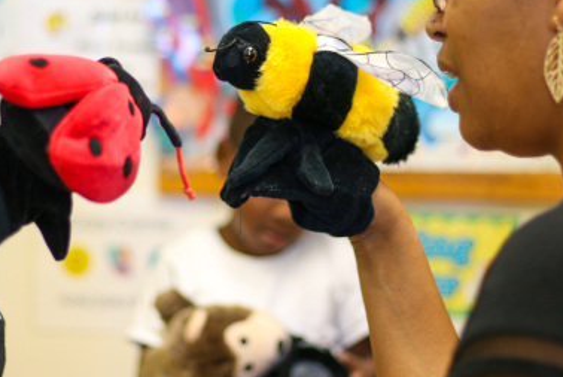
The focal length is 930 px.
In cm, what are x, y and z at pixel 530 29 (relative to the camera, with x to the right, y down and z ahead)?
(21, -14, 81)

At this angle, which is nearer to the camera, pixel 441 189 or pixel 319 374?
pixel 319 374

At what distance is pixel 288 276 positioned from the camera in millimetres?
1917

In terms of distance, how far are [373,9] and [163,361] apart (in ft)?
3.45

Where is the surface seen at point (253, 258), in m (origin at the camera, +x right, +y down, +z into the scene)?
(-0.06, 0.14, 1.94)

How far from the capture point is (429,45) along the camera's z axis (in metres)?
2.30

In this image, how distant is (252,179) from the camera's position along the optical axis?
40.5 inches

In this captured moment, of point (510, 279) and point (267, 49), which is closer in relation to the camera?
point (510, 279)

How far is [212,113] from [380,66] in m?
1.32

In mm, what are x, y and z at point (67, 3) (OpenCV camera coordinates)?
(-561, -484, 2380)

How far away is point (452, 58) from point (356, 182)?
21 cm

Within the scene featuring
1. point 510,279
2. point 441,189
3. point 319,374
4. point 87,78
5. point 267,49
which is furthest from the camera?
point 441,189

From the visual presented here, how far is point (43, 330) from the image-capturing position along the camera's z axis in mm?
2438

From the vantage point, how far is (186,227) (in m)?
2.40

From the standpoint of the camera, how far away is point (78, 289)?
242 cm

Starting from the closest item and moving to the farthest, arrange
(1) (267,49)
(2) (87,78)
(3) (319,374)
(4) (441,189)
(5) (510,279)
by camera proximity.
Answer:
(5) (510,279) → (2) (87,78) → (1) (267,49) → (3) (319,374) → (4) (441,189)

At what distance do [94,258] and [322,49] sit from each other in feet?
5.01

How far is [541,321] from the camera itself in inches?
24.9

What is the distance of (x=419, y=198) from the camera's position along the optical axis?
2.35 metres

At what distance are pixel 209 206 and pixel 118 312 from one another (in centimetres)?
37

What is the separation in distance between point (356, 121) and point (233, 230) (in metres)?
0.96

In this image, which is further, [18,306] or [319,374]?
[18,306]

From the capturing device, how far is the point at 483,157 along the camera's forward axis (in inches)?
91.4
